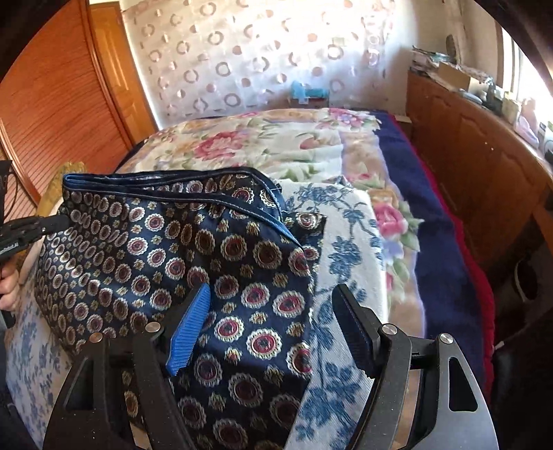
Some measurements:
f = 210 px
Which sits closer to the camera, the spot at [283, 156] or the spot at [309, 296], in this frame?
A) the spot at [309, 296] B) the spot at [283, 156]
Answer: A
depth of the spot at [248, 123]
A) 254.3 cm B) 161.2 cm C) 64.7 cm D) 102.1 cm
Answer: D
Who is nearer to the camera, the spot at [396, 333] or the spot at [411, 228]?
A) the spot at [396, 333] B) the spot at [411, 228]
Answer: A
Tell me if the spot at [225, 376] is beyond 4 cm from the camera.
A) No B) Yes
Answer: B
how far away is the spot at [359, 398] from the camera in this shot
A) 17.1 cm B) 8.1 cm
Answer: B
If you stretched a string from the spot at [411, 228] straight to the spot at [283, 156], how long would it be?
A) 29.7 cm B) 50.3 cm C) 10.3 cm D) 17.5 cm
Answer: B
